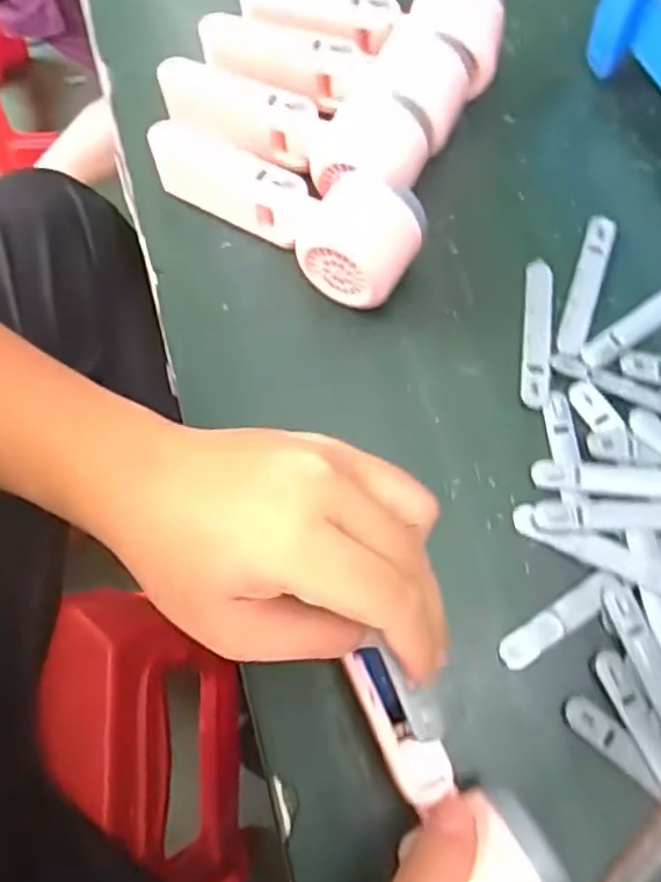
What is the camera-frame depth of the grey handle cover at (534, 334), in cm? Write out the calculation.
Opposite edges: (540, 259), (534, 410)
Real span parallel to the image plane ≈ 8.7 cm
Span in the image = sqrt((540 - 534)^2 + (410 - 259)^2) = 151 px
Focal length ≈ 700 px
Distance from the camera = focal length * real span / span in the image = 700 * 8.7 / 151 = 40.3 cm
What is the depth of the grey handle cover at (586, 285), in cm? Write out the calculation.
Opposite edges: (606, 217), (566, 355)
Real span parallel to the image plane ≈ 8.5 cm
Span in the image = sqrt((606 - 566)^2 + (355 - 217)^2) = 144 px
Distance from the camera = focal length * real span / span in the image = 700 * 8.5 / 144 = 41.3 cm
